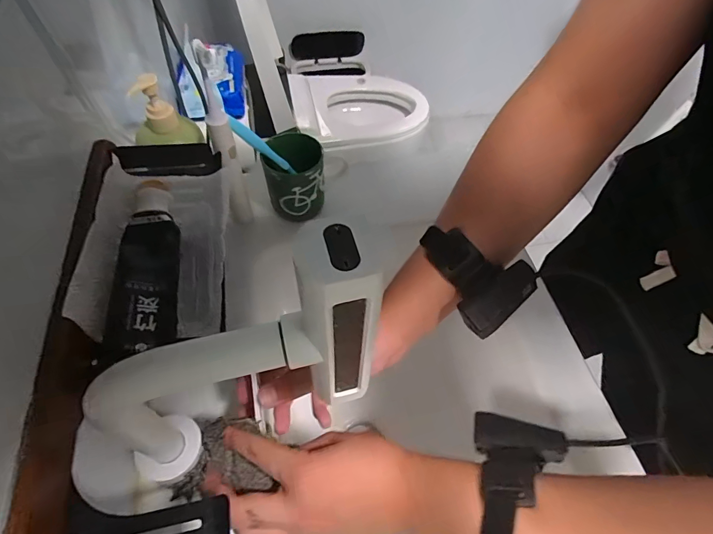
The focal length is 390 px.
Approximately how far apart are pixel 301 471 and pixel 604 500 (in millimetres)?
200

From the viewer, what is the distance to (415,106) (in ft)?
4.424

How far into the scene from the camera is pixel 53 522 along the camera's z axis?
0.265 meters

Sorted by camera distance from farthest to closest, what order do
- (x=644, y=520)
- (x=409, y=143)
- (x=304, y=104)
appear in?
(x=304, y=104) → (x=409, y=143) → (x=644, y=520)

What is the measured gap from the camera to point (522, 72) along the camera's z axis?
1700 millimetres

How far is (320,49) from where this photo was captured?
1.542 metres

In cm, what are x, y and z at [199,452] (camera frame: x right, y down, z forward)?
(-12.2, 14.6, 31.3)

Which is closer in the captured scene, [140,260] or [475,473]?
[475,473]

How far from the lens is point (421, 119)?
1.320 meters

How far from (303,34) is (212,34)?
32.3 centimetres

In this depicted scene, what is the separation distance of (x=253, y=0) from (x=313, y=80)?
30.5 cm

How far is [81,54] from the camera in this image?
612 millimetres

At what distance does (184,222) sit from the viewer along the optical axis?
0.399m

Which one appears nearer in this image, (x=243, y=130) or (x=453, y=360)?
(x=243, y=130)

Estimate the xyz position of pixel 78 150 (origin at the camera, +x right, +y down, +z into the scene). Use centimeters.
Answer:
(-31.7, -13.3, 45.7)

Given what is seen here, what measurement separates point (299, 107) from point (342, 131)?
0.301 meters

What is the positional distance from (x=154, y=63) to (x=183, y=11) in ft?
2.592

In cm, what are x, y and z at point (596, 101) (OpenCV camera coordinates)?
(18.5, -12.8, 29.3)

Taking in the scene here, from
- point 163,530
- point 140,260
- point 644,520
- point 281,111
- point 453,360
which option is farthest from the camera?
point 281,111

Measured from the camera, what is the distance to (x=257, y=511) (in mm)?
285

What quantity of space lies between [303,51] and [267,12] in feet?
0.822

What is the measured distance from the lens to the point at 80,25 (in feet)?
1.880

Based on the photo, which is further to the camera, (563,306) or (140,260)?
(563,306)
